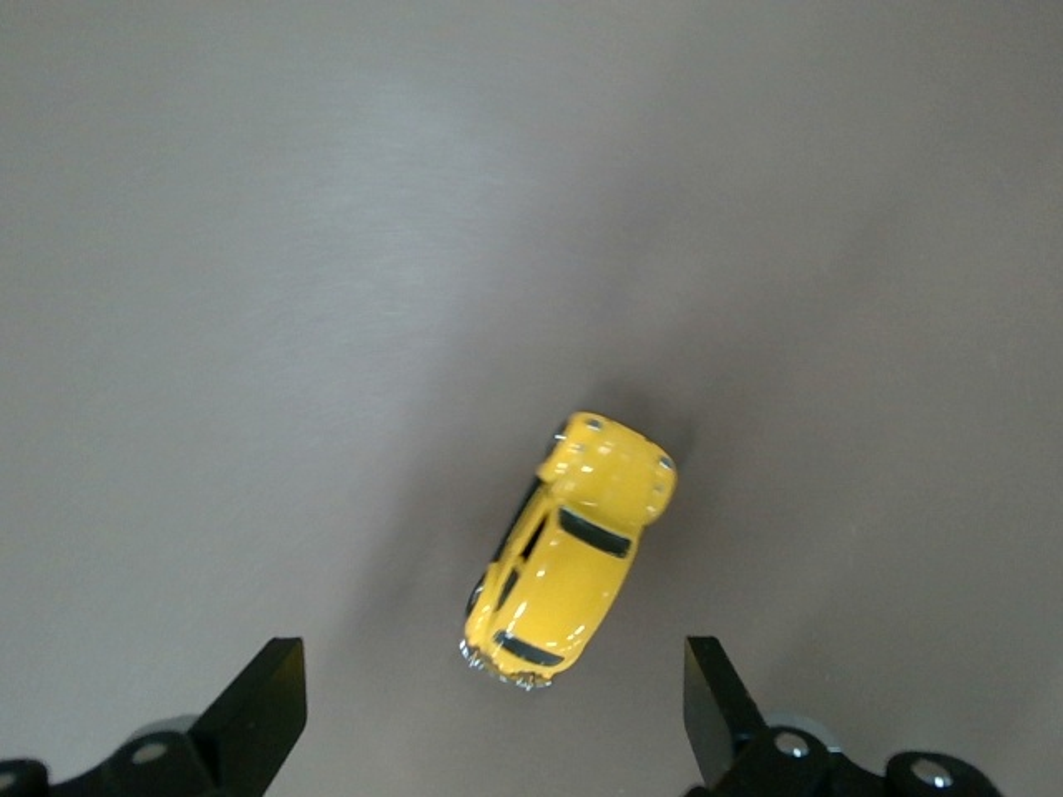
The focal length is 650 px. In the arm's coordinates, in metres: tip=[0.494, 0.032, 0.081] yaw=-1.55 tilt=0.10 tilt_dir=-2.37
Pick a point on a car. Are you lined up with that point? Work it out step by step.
Car: pixel (558, 568)
Going straight down, the gripper lands at: (495, 526)
Gap right in the image ~ 0.023 m
Gap up in the image ~ -0.005 m
Image right, in the arm's axes = (cos(yaw), sin(yaw)) = (cos(-1.55), sin(-1.55)) = (0.021, -1.000)
Image up, in the arm's axes = (-sin(yaw), cos(yaw)) = (1.000, 0.021)
Move = gap right * image right + gap up * image up = 0.023 * (0.021, -1.000) + (-0.005) * (1.000, 0.021) = (-0.005, -0.023) m
Goal = tip + move = (0.494, 0.032) + (-0.005, -0.023) = (0.489, 0.009) m
Length of the move = sqrt((-0.005)**2 + (-0.023)**2) = 0.024 m
Lined up (within 0.02 m)? 0.024 >= 0.02, so no
